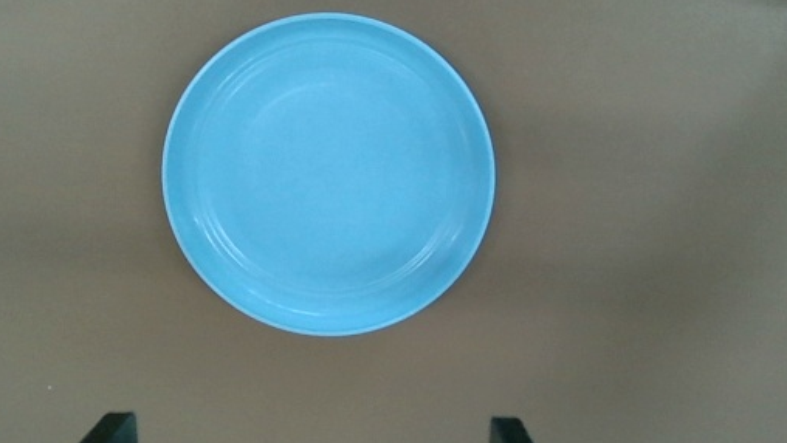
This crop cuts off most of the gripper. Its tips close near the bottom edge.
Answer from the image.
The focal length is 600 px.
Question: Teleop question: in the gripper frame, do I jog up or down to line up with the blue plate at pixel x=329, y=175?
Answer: up

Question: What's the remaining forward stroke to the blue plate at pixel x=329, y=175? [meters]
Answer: approx. 0.221 m

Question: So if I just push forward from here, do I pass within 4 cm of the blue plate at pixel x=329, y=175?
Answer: no

